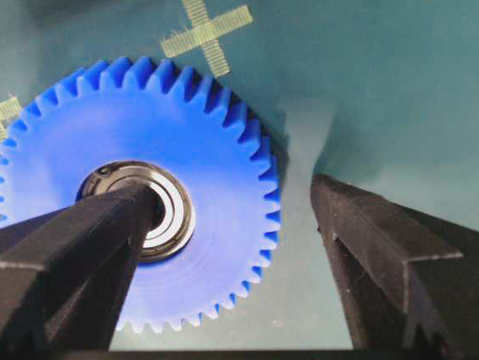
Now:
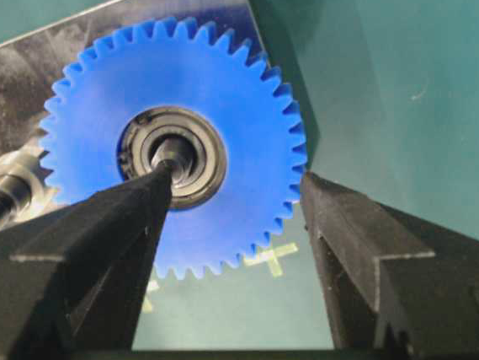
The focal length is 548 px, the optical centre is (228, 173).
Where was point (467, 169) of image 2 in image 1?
out of view
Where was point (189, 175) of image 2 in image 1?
moved
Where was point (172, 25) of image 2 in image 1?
moved
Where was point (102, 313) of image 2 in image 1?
on the gripper
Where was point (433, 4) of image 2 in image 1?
out of view
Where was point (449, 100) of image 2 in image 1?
out of view
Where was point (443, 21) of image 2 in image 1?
out of view
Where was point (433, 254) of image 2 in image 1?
on the gripper
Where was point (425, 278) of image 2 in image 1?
on the gripper
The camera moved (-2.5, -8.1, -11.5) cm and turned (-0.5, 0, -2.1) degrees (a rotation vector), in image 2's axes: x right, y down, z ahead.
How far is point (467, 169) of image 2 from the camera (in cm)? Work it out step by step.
Same point in image 1: out of view, so can't triangulate
Depth by eye ≈ 24.4 cm
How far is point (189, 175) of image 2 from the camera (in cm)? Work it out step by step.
Same point in image 1: it moved, so can't triangulate
Depth by eye ≈ 18.0 cm
